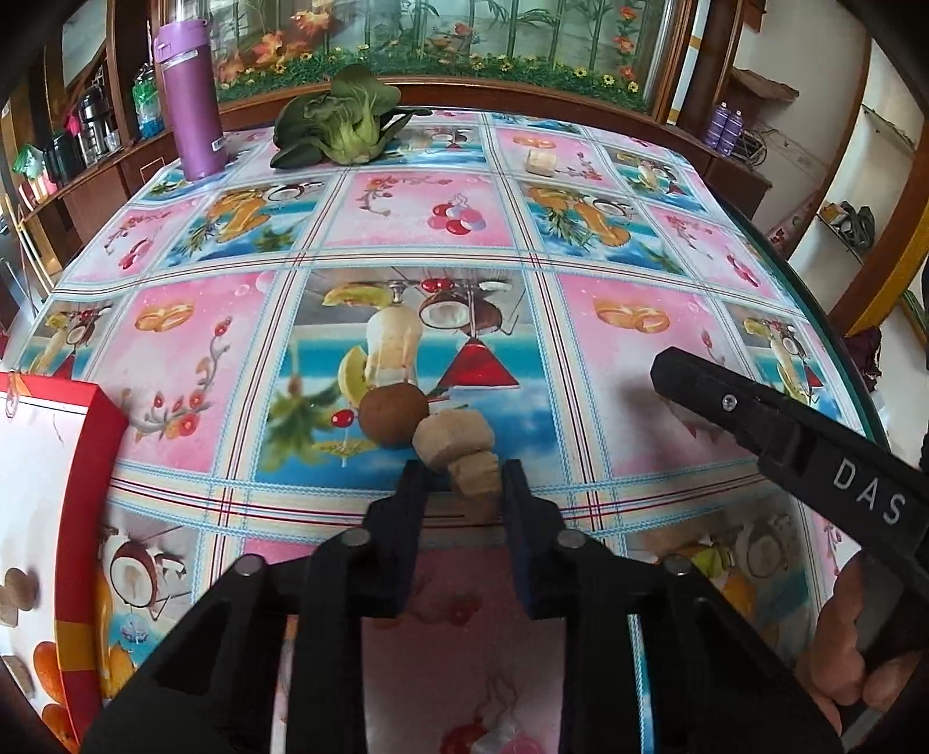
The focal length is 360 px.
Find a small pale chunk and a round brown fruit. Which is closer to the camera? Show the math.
Small pale chunk: at (542, 161), depth ≈ 28.9 cm
Round brown fruit: at (393, 413), depth ≈ 12.3 cm
Comparison: 12.3 < 28.9
Closer to the camera: round brown fruit
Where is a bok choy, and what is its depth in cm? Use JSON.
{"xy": [343, 128], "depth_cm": 24.6}
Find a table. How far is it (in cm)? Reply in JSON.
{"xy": [442, 232], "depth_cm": 22.0}
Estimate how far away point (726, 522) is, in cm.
12.2
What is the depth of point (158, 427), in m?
0.124
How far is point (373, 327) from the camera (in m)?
0.168
